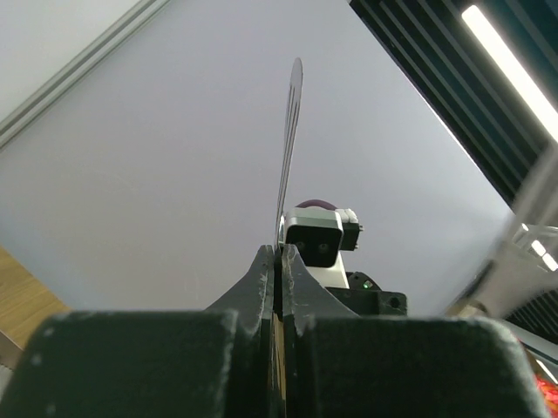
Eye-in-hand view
> Please tell me the depth of the surface at (459,121) as seen from the camera. Use mm. Roughly is fine.
2215 mm.
> What's the distance between the surface at (327,33) and the surface at (32,55), in mm? Roughly is fine.
598 mm.
> So is the surface at (452,183) further from the camera than 2000 mm, would you say?
No.
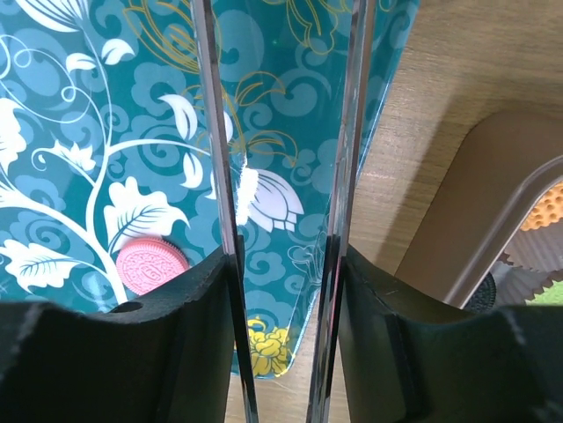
> Please tell me the depth of the surface at (451,286) as seen from the camera. Use mm. Roughly is fine.
151 mm.
> What's the distance between the surface at (451,286) and the surface at (480,158), in mm? Roughly is fine.
58 mm.
> So is the surface at (259,77) further from the camera than 100 mm, would you say?
Yes.
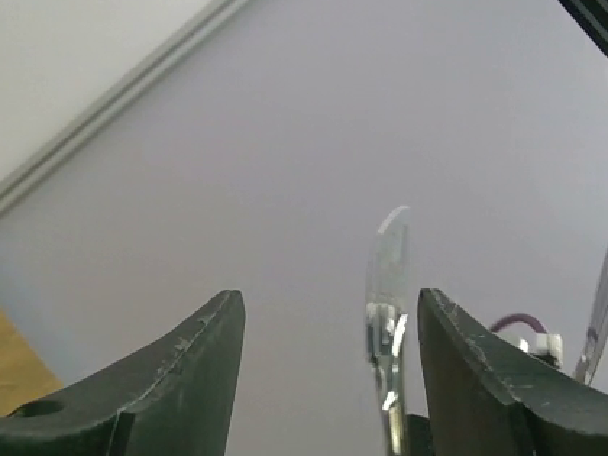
> Please tell me the depth of the surface at (514,255) as seen from the camera. Use mm. Roughly is fine.
814 mm.
> What's the distance between the surface at (393,62) and the surface at (106,268), in mm? Roughly is fine.
535 mm.
> So is the surface at (449,142) further from the camera than 1000 mm, would you say?
No.
